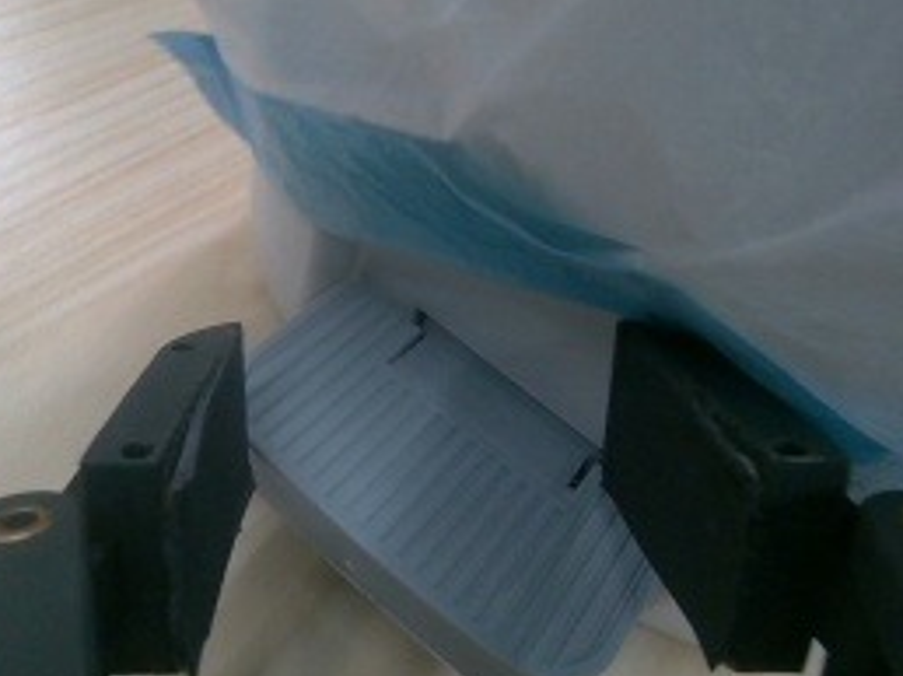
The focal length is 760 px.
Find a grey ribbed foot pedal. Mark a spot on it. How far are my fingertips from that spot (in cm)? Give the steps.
Where the fingertips would meet: pixel (422, 383), depth ≈ 11.4 cm
Grey ribbed foot pedal: pixel (421, 467), depth ≈ 10.8 cm
Ahead = object depth - fingertip depth = 10.8 - 11.4 = -0.6 cm
Right of the fingertips ≈ -0.1 cm
Down from the fingertips ≈ 1.1 cm
Straight-line distance = √(ahead² + right² + down²) = √((-0.6)² + (-0.1)² + 1.1²) = 1.3 cm
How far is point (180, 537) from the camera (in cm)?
7.3
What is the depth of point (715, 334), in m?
0.084
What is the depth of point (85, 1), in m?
0.221
